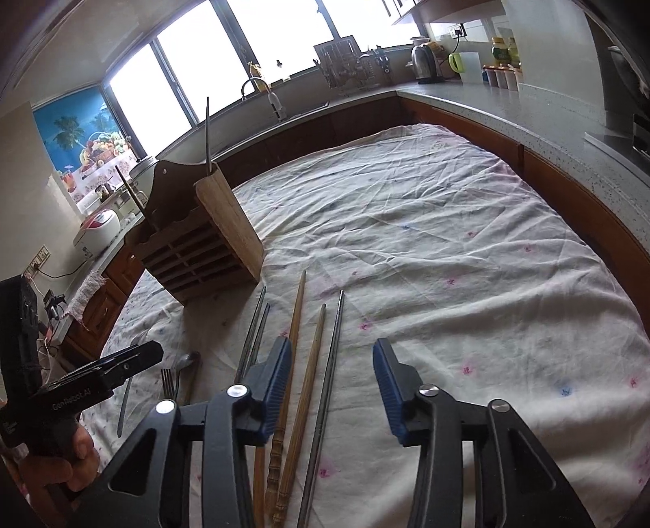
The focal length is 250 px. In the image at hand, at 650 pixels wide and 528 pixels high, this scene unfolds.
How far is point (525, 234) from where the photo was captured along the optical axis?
0.626ft

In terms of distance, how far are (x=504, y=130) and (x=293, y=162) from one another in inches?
18.12

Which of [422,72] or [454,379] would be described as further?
[422,72]

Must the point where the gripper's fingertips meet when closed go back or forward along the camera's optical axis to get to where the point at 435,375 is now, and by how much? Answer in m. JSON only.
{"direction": "forward", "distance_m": 0.021}

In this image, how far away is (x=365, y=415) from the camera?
0.490 ft

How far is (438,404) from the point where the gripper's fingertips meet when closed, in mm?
69

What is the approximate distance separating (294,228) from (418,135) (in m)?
0.340

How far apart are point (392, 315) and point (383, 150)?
38.7 cm

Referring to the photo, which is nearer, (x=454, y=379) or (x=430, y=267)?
(x=454, y=379)

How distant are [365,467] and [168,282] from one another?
1.046ft

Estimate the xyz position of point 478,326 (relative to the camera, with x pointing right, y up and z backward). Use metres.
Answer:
(0.110, -0.035, -0.160)

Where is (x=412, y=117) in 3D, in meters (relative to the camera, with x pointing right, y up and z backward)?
(0.356, 0.702, -0.884)

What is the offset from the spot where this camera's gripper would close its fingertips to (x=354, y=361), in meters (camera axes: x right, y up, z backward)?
(0.017, -0.026, -0.053)

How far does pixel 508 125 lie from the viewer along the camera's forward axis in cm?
28.5

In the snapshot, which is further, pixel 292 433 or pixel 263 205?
pixel 263 205

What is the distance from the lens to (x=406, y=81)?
1.157 meters

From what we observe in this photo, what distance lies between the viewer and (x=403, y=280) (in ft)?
0.714

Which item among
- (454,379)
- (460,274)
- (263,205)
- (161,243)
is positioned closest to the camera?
(454,379)

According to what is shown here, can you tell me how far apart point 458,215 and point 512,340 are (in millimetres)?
158

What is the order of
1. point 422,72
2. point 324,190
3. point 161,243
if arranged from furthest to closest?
1. point 422,72
2. point 324,190
3. point 161,243

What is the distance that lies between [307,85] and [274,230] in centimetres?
156.1

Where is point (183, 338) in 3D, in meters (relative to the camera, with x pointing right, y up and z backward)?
(-0.186, -0.076, -0.273)

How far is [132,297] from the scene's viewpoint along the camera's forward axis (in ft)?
1.445

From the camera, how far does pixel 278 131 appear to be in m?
1.086

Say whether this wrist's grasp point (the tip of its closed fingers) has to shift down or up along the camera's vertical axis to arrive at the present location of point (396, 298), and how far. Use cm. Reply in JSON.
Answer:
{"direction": "up", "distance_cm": 2.0}

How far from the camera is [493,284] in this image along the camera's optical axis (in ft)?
0.578

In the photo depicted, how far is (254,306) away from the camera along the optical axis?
0.875 feet
